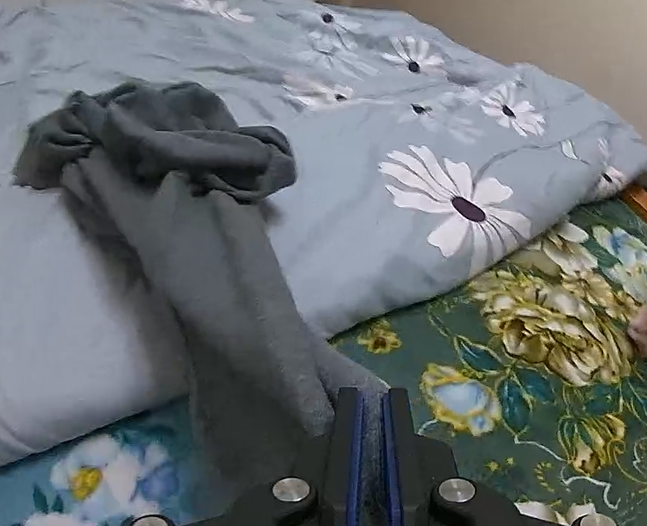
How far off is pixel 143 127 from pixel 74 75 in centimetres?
41.1

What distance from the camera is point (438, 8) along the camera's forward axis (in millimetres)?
2115

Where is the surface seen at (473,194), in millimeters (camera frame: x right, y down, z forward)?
(186, -86, 551)

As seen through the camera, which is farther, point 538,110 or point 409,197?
point 538,110

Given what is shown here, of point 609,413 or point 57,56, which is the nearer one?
point 609,413

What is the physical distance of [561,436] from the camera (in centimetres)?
37.3

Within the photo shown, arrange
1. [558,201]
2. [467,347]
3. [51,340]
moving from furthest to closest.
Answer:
[558,201] → [467,347] → [51,340]

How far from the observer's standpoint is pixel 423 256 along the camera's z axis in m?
0.478

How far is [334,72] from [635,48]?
62.08 inches

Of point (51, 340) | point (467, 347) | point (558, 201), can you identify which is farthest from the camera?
point (558, 201)

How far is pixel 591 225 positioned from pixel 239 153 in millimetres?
597

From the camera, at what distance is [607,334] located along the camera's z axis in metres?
0.490

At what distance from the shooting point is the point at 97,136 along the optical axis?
376 millimetres

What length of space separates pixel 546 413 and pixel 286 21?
2.885ft

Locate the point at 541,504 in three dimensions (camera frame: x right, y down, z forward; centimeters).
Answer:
(18.1, 20.6, 32.0)

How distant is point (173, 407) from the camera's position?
1.118 ft

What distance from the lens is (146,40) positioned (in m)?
0.742

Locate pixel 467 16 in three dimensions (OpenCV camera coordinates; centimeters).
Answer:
(70.5, -125.0, 200.6)

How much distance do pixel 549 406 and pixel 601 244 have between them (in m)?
0.371

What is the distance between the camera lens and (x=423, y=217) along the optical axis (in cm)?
50.2

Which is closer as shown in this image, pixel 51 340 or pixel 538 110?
pixel 51 340

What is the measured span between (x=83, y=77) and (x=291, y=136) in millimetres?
390

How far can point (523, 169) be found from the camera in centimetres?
61.4
